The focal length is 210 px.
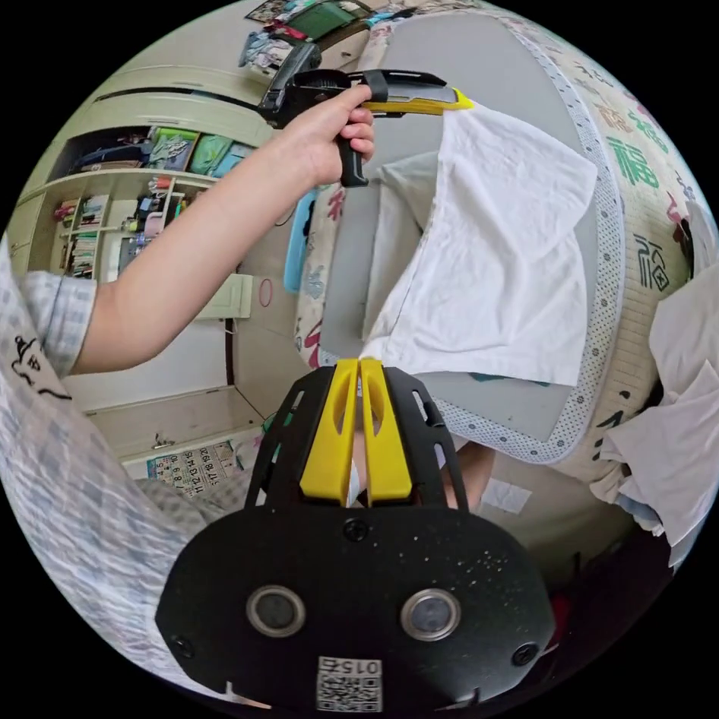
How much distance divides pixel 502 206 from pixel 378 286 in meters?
0.243

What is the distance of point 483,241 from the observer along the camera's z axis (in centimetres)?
23.9

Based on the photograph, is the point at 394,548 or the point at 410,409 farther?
the point at 410,409

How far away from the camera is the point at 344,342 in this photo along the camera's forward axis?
1.376ft

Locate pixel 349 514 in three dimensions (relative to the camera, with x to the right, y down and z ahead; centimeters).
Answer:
(-0.3, 4.0, 4.6)

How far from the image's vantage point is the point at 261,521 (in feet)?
0.142

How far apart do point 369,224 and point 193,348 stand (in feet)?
8.126

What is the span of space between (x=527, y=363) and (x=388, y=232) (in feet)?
1.001

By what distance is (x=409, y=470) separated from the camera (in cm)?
6.3

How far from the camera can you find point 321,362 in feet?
1.533

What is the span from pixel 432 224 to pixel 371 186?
20.1 cm

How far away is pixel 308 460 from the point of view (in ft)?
0.216

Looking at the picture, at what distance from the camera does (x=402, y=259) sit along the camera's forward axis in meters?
0.328

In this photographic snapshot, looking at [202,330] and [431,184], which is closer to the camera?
[431,184]

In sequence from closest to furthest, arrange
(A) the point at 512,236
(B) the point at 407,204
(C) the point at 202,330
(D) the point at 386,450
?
1. (D) the point at 386,450
2. (A) the point at 512,236
3. (B) the point at 407,204
4. (C) the point at 202,330

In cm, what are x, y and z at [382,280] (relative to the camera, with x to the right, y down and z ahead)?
(4.0, -13.6, 35.6)

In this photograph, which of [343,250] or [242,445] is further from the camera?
[242,445]

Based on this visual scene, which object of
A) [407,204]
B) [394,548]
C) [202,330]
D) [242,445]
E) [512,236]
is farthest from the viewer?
[202,330]

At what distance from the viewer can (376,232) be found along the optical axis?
1.161ft

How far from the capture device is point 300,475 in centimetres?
6.1

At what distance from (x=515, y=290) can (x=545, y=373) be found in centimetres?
11.4

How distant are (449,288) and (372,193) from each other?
0.849ft

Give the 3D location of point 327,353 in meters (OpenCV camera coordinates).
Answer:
(-0.069, -0.012, 0.452)
